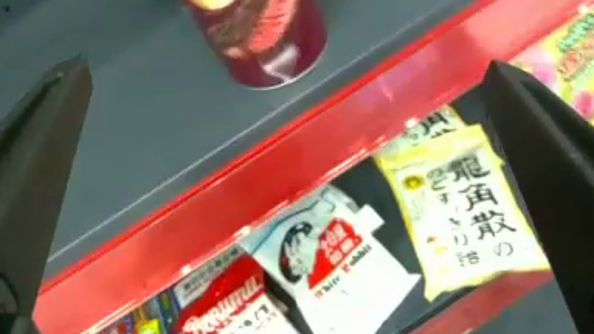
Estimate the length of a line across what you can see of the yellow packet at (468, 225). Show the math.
Physical size ≈ 18.2 cm
Edge pixels: (439, 137), (486, 280)
Size in the image = √((486 − 439)² + (280 − 137)²) = 151 px
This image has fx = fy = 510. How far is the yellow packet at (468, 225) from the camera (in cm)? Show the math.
Distance from the camera = focal length × physical size ÷ size in the image = 510 × 18.2 ÷ 151 = 61.5 cm
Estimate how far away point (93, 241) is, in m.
0.265
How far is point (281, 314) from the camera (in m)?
0.587
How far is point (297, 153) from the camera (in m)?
0.268
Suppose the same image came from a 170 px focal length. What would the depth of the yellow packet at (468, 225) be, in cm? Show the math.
Distance from the camera = focal length × physical size ÷ size in the image = 170 × 18.2 ÷ 151 = 20.5 cm
